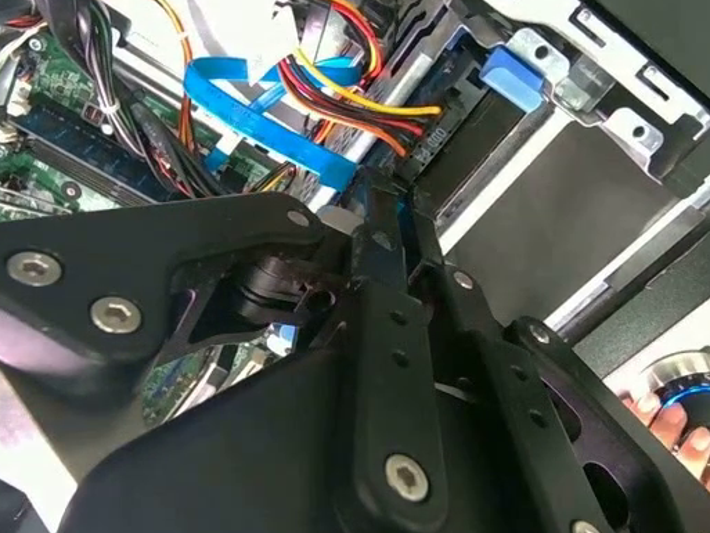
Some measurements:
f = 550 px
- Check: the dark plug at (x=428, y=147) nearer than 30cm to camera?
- yep
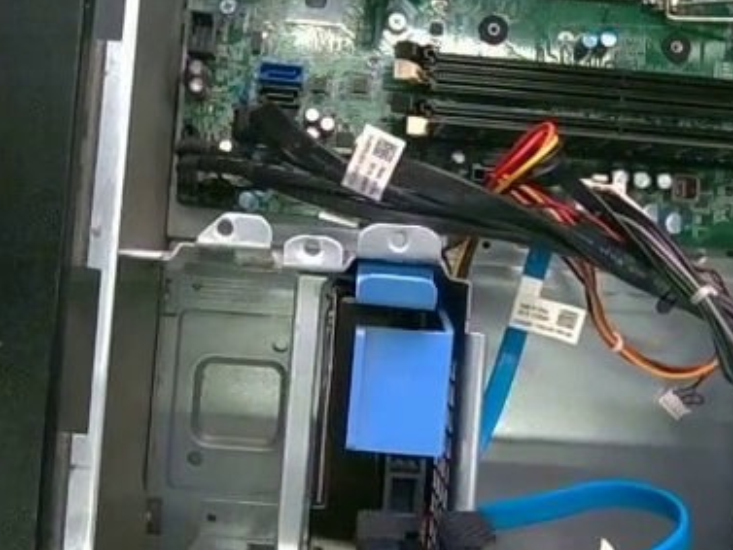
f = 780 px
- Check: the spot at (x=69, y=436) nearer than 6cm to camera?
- nope
